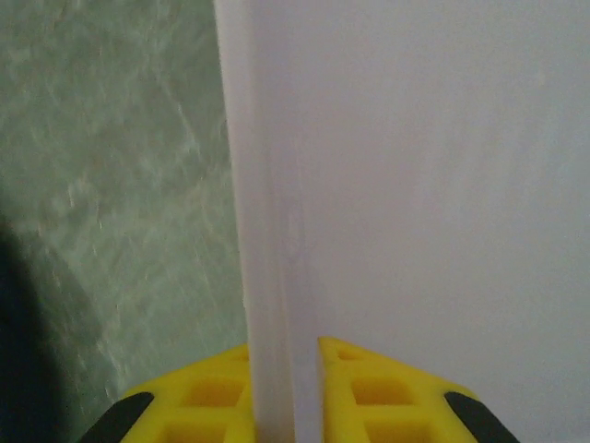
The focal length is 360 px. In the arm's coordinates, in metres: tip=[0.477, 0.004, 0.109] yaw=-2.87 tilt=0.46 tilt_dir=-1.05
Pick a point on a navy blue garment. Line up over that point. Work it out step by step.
Navy blue garment: at (29, 382)
Going straight down, the gripper lands at: (318, 295)
Gap right in the picture ≈ -0.159 m
Gap up in the picture ≈ -0.056 m
Picture right, in the arm's axes = (cos(yaw), sin(yaw)) = (cos(-2.87), sin(-2.87)) = (-0.963, -0.268)
Picture up, in the arm's axes = (-sin(yaw), cos(yaw)) = (0.268, -0.963)
Move = gap right * picture right + gap up * picture up = -0.159 * (-0.963, -0.268) + (-0.056) * (0.268, -0.963) = (0.138, 0.097) m
New position = tip + move = (0.477, 0.004) + (0.138, 0.097) = (0.615, 0.101) m
Distance to move = sqrt(0.138^2 + 0.097^2) = 0.169 m
Lined up before moving (within 0.02 m)? 0.169 >= 0.02, so no
